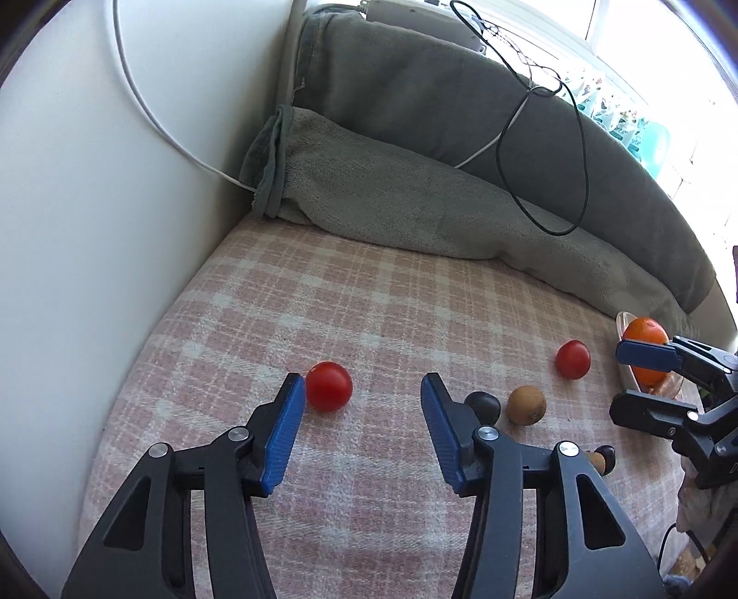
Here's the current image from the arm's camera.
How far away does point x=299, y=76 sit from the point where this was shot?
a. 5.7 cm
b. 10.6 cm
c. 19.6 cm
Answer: c. 19.6 cm
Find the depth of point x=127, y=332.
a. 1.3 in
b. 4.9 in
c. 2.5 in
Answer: b. 4.9 in
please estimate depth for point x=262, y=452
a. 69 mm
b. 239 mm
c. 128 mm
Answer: a. 69 mm
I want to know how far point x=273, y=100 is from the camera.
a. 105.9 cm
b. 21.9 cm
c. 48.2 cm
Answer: b. 21.9 cm
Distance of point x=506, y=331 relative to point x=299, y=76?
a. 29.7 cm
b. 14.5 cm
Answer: a. 29.7 cm
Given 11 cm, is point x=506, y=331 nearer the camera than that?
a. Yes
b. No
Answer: b. No
